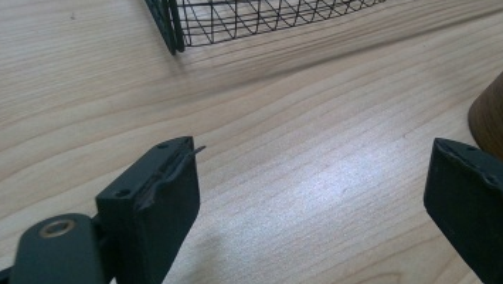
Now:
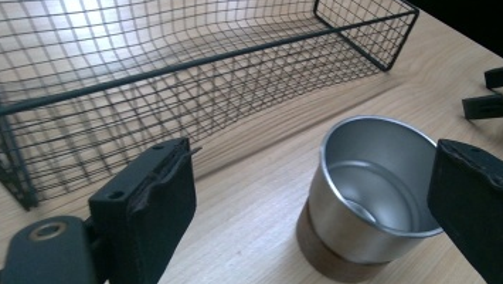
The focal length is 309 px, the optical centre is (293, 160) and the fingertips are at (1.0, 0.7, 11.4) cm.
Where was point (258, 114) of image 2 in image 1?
[404, 0]
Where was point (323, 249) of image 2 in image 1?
out of view
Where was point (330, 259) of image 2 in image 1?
out of view
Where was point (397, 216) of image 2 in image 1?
out of view
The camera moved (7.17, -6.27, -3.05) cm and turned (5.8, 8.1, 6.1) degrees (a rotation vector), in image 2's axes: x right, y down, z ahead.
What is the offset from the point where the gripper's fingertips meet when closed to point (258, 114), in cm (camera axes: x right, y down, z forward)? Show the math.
Same point in image 1: (404, 0)
Lens distortion: small
With the camera's turn undone = (404, 0) rotated by (-5.8, -8.1, -6.1) degrees = (339, 35)
Disparity in x = 339 - 258 = 81 px
Pixels from centre = 339 - 293 = 46 px
Depth = (focal length * move right - pixels from centre * move ahead) / disparity = (309 * 7.17 - 46 * (-3.05)) / 81 = (2215.53 - (-140.3)) / 81 = 2355.83 / 81 = 29.1 cm
Right of the camera = (x - centre x) * depth / focal length = (258 - 293) * 29.1 / 309 = -3.3 cm
Down from the camera = (y - centre y) * depth / focal length = (114 - 160) * 29.1 / 309 = -4.3 cm
From the fingertips = (right, down, depth) - fingertips = (-3.3, -4.3, 29.1) - (1.0, 0.7, 11.4) = (-4.3, -5.0, 17.7) cm
Between the fingers? no
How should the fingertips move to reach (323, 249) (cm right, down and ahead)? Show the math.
Same point in image 1: out of view, so can't triangulate
Depth: about 18.4 cm
Right of the camera = (x - centre x) * depth / focal length = (323 - 293) * 18.4 / 309 = 1.8 cm
Down from the camera = (y - centre y) * depth / focal length = (249 - 160) * 18.4 / 309 = 5.3 cm
From the fingertips = (right, down, depth) - fingertips = (1.8, 5.3, 18.4) - (1.0, 0.7, 11.4) = (0.8, 4.6, 7.0) cm
Between the fingers? no
